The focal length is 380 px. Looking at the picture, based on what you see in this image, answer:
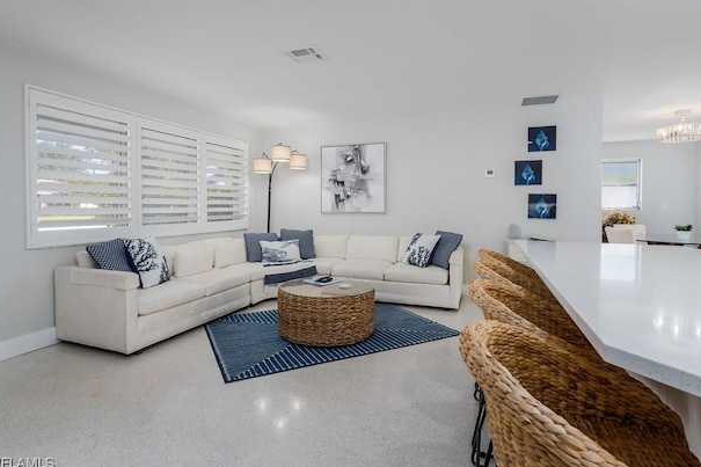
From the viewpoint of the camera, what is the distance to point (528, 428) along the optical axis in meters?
0.60

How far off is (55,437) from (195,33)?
2.74 meters

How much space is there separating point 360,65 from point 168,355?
9.87ft

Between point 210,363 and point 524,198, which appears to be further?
point 524,198

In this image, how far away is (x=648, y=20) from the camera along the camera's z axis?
2677 mm

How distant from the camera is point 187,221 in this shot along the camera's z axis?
485 cm

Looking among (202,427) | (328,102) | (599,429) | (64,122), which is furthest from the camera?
(328,102)

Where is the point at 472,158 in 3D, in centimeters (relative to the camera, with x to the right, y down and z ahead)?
(164, -102, 516)

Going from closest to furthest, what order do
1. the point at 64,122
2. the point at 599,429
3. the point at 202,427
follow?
the point at 599,429 < the point at 202,427 < the point at 64,122

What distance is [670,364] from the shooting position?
58 cm

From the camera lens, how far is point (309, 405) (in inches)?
91.1

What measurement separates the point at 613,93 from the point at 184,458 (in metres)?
5.29

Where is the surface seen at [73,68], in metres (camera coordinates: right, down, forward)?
(-2.58, -1.53, 3.51)

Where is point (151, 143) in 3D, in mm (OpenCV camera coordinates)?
(-2274, -1032, 4315)

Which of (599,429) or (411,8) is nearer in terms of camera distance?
(599,429)

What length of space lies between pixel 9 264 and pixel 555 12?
4.52m

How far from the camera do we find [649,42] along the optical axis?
3.03 meters

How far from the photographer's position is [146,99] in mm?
4243

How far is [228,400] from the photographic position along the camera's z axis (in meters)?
2.36

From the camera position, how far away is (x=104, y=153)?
379cm

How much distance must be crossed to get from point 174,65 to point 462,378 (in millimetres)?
3611

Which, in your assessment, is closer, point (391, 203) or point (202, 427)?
point (202, 427)

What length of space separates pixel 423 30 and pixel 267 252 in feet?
10.6
